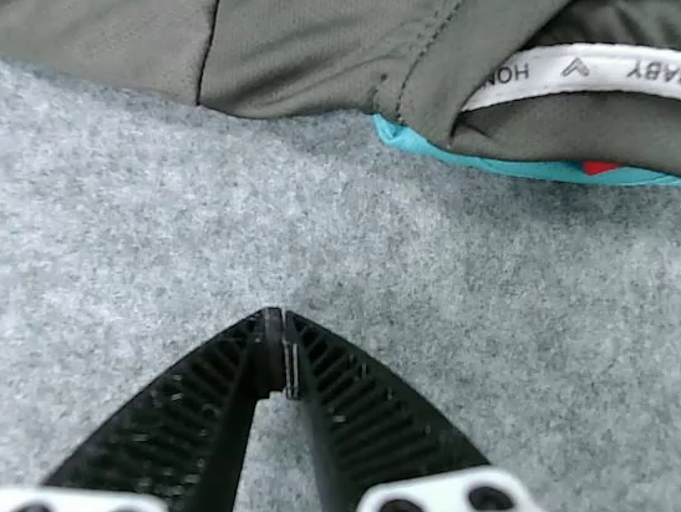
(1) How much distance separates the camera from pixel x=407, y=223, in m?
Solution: Depth: 0.15 meters.
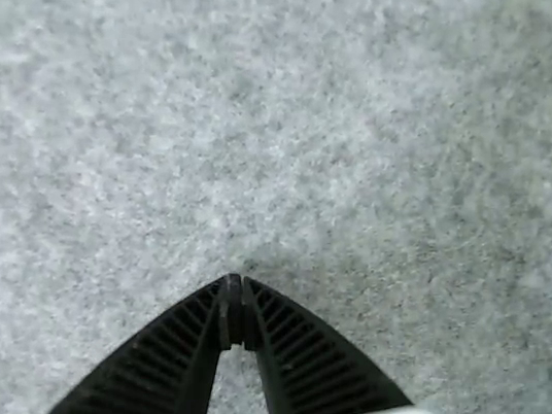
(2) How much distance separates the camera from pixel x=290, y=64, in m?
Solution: Depth: 0.12 meters.
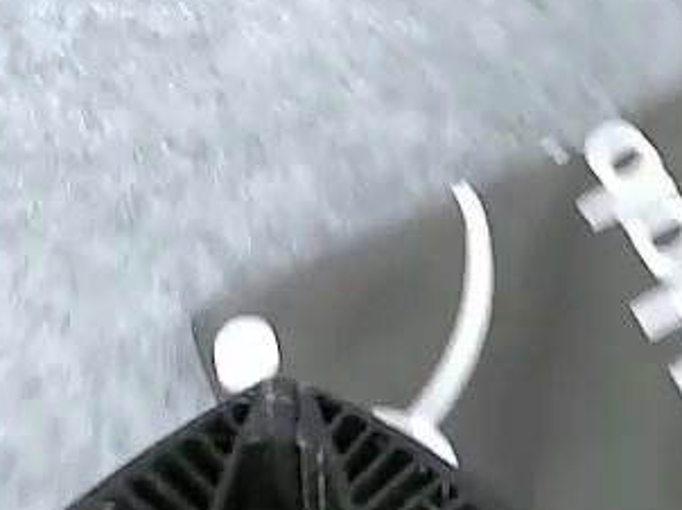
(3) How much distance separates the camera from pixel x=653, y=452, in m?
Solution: Depth: 0.18 meters.
